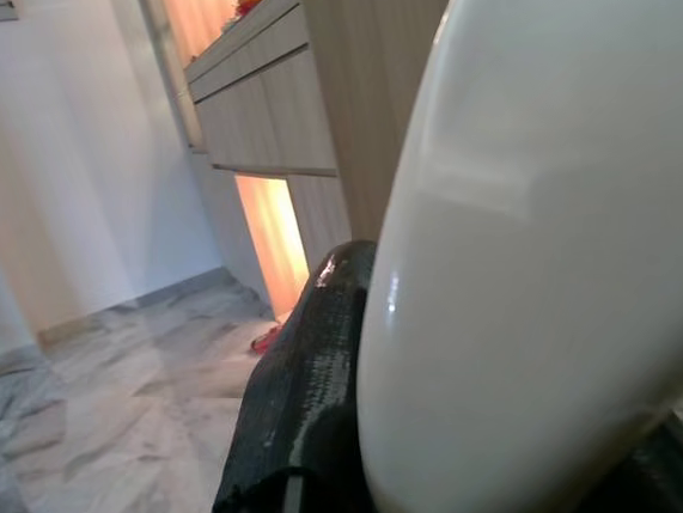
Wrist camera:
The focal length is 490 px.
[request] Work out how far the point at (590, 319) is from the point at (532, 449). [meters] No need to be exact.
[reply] 0.02
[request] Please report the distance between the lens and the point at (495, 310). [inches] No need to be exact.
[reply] 3
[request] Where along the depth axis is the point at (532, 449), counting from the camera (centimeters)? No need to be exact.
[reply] 7
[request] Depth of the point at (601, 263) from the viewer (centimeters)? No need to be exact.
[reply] 6
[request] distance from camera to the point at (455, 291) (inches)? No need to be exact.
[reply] 3
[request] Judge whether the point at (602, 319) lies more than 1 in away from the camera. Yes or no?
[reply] yes
